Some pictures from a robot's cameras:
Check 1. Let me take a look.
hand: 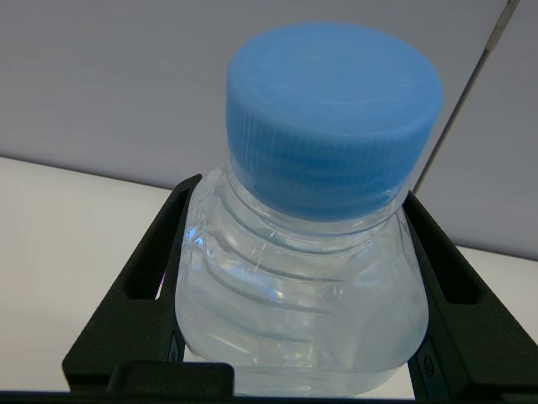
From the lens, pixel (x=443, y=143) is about 25.3 cm away.
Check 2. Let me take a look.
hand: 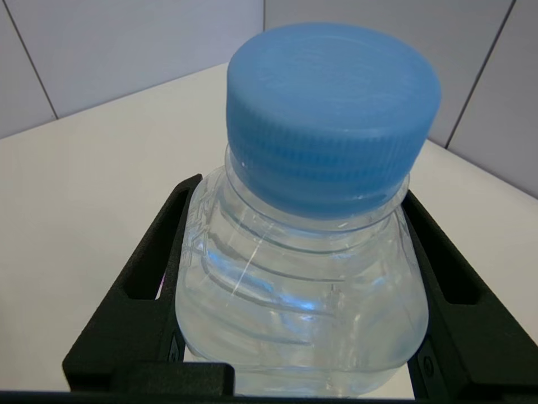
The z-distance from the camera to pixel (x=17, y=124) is 54.7 cm.
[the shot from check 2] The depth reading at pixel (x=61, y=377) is 29.7 cm.
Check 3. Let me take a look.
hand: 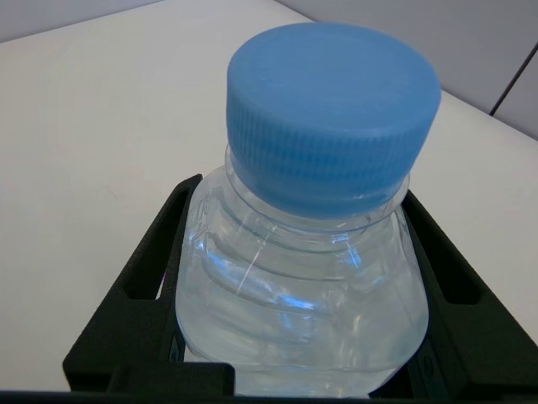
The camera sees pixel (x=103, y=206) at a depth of 27.9 cm.
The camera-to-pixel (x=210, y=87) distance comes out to 40.8 cm.
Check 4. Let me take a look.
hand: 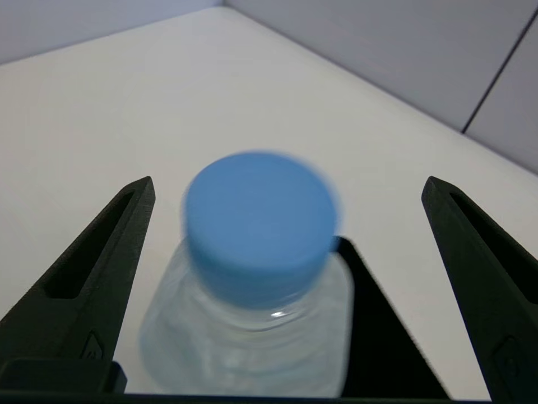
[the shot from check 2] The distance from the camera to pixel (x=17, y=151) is 52.8 cm.
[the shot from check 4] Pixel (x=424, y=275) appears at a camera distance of 28.6 cm.
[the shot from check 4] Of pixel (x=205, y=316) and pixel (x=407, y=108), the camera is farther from pixel (x=407, y=108).
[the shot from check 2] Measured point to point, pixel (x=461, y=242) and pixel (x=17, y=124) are 64.6 cm apart.
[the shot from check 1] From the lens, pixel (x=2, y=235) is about 30.4 cm away.
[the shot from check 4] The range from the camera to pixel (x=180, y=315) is 24.5 cm.
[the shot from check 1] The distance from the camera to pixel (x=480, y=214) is 29.1 cm.
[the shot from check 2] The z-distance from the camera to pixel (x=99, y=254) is 39.4 cm.
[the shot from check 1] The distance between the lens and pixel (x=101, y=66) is 26.4 cm.
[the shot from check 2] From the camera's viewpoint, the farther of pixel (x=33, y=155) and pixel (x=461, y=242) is pixel (x=33, y=155).
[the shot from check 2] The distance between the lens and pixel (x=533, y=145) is 43.2 cm.
